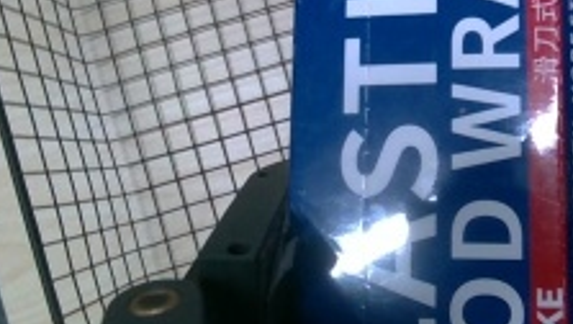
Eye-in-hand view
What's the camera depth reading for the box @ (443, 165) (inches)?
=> 3.0
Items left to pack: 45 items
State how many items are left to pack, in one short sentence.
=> There are 45 items left to pack.
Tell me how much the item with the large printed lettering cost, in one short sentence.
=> I can't tell its price from the photo.
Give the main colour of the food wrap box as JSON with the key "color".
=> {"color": "blue"}
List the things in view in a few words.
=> food wrap box, wire mesh basket, dark gripper part
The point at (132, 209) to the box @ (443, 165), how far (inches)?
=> 8.9
